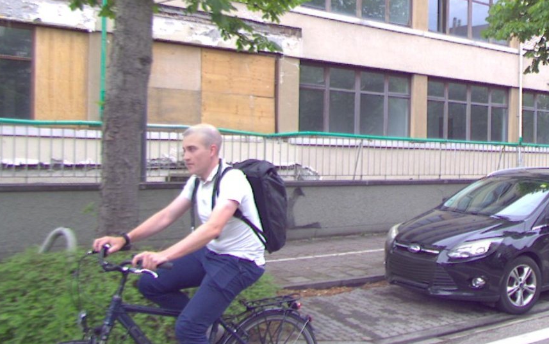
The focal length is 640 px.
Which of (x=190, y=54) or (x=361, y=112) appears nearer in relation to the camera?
(x=190, y=54)

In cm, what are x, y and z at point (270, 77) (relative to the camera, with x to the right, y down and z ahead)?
(-7, -294, 2104)

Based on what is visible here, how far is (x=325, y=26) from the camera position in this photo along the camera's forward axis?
21769 mm

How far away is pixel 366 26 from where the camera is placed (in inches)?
890

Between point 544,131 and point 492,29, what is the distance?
76.0ft

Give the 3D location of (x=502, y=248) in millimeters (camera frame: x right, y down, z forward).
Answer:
(2357, 766, 6321)

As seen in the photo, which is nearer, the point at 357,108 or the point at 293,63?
the point at 293,63

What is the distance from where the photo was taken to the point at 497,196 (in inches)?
335

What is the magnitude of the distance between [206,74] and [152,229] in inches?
661

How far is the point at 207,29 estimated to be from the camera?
19777mm

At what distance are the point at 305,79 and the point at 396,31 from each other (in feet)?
14.0

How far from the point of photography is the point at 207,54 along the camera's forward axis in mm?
19994

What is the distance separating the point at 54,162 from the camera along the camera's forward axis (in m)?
17.9

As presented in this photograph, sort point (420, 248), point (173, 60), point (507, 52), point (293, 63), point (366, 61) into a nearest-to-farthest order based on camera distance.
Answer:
1. point (420, 248)
2. point (173, 60)
3. point (293, 63)
4. point (366, 61)
5. point (507, 52)

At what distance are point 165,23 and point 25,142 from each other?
10.9m

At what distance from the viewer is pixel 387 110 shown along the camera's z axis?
23.5 metres

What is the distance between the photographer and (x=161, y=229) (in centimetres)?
366

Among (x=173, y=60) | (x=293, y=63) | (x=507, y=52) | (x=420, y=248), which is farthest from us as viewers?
(x=507, y=52)

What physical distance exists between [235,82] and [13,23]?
612 centimetres

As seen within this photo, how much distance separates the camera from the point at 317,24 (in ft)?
70.9

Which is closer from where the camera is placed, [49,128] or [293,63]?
[49,128]

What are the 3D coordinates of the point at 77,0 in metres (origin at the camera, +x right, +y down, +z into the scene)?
(-2.09, -1.80, 7.43)

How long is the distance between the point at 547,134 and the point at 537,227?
28022 mm
